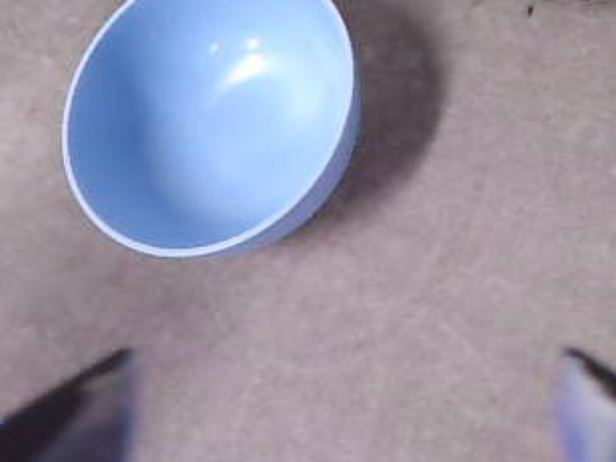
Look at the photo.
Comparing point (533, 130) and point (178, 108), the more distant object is point (178, 108).
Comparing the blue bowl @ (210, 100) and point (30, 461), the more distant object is the blue bowl @ (210, 100).
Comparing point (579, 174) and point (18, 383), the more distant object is point (18, 383).
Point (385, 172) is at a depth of 40 cm.
